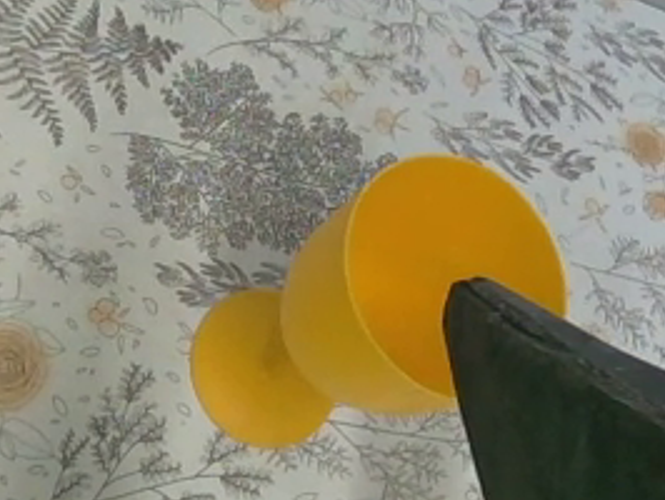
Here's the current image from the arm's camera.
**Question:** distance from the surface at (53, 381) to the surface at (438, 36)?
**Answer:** 30 cm

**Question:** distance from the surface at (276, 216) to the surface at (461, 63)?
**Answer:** 16 cm

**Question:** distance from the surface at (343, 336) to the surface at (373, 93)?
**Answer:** 25 cm

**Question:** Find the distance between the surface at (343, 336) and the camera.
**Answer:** 32 cm

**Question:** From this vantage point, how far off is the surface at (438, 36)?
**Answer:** 58 cm

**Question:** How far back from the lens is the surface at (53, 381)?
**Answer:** 42 cm

